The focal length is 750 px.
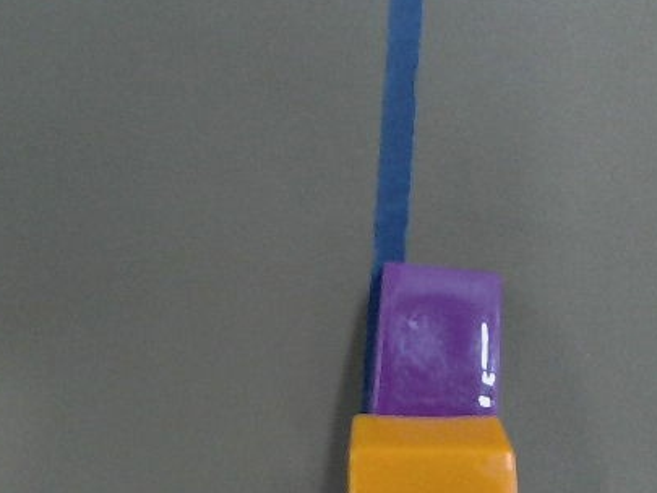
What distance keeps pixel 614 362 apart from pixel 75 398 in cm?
15.6

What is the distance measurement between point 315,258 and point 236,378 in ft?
0.136

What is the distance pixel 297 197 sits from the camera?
0.219m

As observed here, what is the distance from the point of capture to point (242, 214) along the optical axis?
0.220m

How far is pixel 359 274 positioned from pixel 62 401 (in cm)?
9.3

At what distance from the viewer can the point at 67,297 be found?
222 mm

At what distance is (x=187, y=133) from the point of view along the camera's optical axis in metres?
0.221

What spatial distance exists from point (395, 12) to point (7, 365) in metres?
0.153

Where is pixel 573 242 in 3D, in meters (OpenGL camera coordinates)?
(0.071, 0.001, -0.213)

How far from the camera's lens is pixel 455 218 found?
0.216 m

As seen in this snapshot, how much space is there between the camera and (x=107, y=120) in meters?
0.222

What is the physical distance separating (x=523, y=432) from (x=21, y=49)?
7.23 inches

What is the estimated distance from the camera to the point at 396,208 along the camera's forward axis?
0.217 metres

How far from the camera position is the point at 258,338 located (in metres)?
0.219

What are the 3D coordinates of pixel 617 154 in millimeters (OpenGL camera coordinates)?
(84, 27, -213)

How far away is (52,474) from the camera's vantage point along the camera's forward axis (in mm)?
222

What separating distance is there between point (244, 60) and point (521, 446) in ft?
0.452

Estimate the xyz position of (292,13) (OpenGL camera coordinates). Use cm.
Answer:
(-1.0, 6.8, -21.9)
